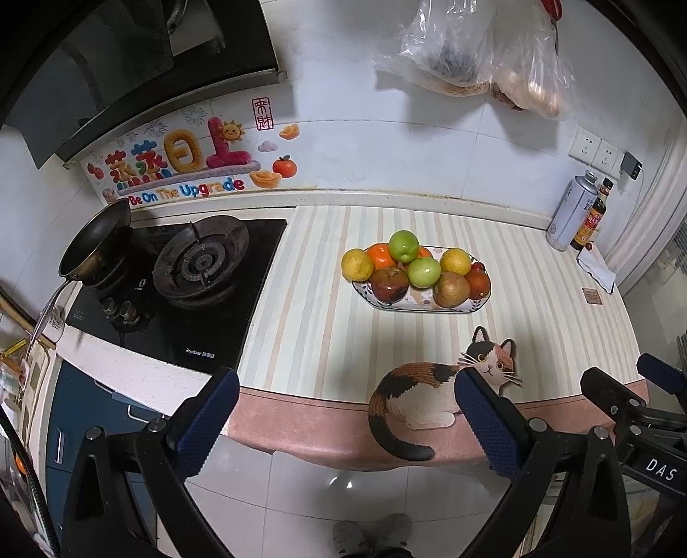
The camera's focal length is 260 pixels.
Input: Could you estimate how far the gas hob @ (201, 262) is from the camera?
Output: 54.0 centimeters
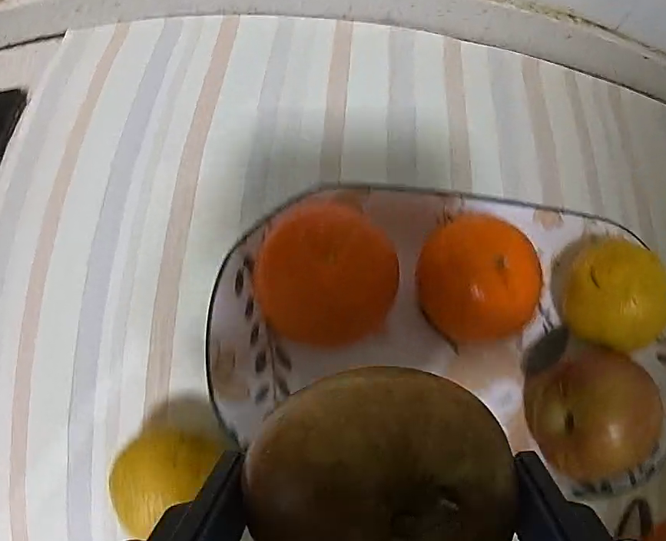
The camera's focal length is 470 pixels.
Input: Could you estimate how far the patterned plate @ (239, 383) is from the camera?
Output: 20.7 centimeters
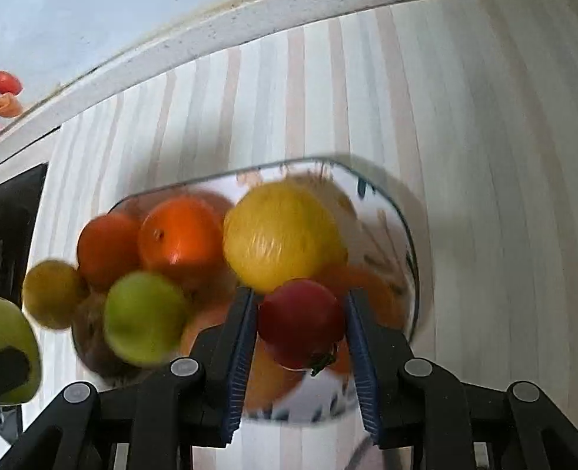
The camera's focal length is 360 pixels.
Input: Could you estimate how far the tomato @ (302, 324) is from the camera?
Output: 11.8 centimeters
